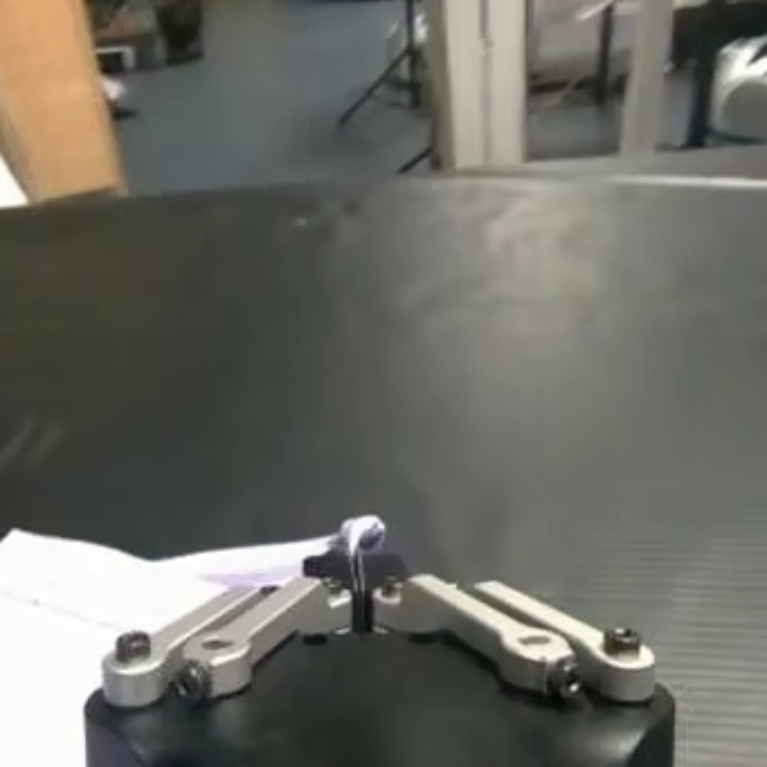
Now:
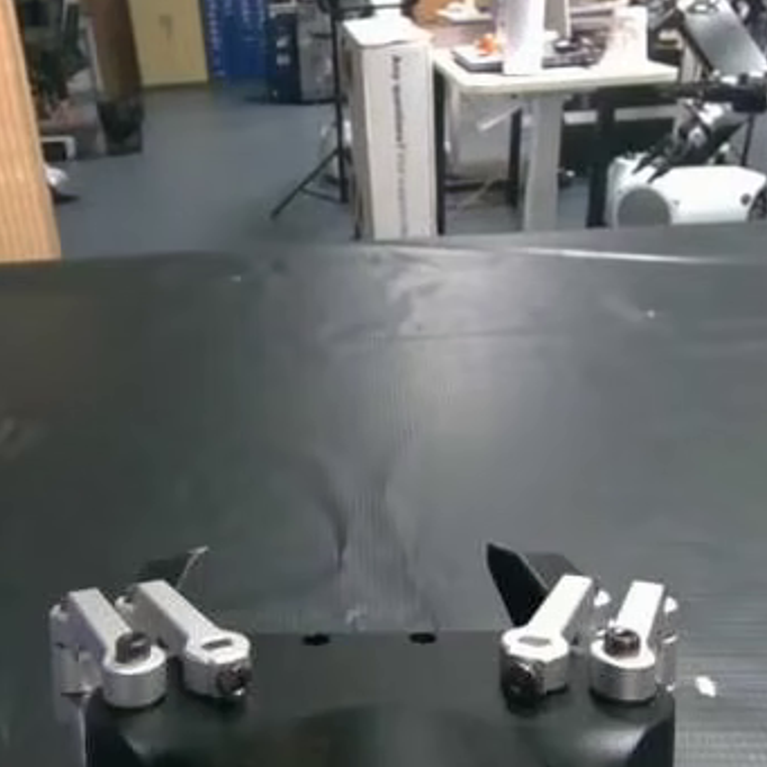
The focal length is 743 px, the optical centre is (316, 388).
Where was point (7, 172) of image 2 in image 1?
[63, 89]
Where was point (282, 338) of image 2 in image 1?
[358, 302]
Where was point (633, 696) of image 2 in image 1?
on the gripper
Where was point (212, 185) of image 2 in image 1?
[275, 94]
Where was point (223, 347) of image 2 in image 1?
[287, 315]
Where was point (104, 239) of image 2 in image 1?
[165, 156]
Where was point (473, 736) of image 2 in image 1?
on the gripper
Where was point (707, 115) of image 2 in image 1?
out of view
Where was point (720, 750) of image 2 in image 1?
out of view
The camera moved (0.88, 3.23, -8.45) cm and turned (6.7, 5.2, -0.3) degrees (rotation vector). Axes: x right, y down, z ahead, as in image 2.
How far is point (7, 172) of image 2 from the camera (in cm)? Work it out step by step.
Same point in image 1: (63, 89)
Lens distortion: small
Without the rotation = (63, 89) rotated by (-6.7, -5.2, 0.3) degrees = (-2, 176)
Parallax in x = -2 - 7 = -9 px, too small to triangulate
Depth: about 246.6 cm
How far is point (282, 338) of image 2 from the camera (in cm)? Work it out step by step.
Same point in image 1: (358, 302)
Lens distortion: small
Without the rotation = (358, 302) rotated by (-6.7, -5.2, 0.3) degrees = (291, 389)
Parallax in y = 389 - 338 = 51 px
Pixels from centre = 389 - 388 = 1 px
Depth = (focal length * move down - pixels from centre * move ahead) / parallax = (743 * 3.23 - 1 * (-8.45)) / 51 = (2399.89 - (-8.45)) / 51 = 2408.34 / 51 = 47.2 cm
